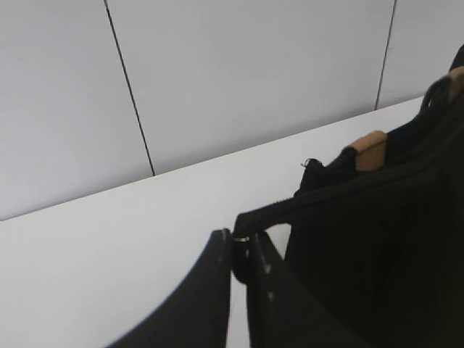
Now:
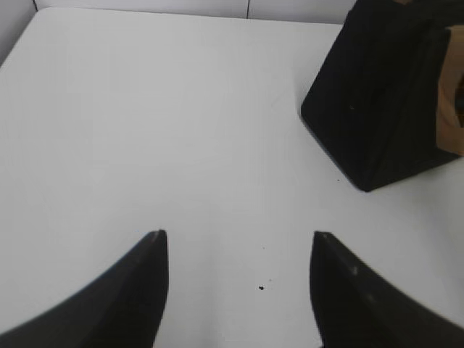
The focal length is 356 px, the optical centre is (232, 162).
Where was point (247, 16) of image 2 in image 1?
[155, 169]
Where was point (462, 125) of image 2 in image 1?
out of view
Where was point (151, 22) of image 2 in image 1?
[19, 231]
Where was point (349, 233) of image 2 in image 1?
out of view
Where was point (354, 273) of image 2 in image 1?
on the gripper
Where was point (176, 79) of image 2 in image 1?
[64, 337]
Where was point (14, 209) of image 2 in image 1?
out of view
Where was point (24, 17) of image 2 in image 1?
out of view
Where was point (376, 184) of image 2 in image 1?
out of view
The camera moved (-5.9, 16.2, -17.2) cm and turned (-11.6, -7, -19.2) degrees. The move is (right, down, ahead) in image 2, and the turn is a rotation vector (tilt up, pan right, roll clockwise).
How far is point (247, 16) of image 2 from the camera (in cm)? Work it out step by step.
Same point in image 1: (155, 169)
Lens distortion: small
With the camera's turn undone = (155, 169) rotated by (11.6, 7, 19.2) degrees = (212, 79)
Parallax in y = 79 - 16 = 63 px
Pixels from centre = 79 - 162 = -83 px
Depth = (focal length * move down - pixels from centre * move ahead) / parallax = (356 * 16.2 - (-83) * (-17.2)) / 63 = (5767.2 - 1427.6) / 63 = 4339.6 / 63 = 68.9 cm
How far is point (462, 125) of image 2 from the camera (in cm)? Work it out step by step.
Same point in image 1: out of view, so can't triangulate
Depth ~ 38.2 cm
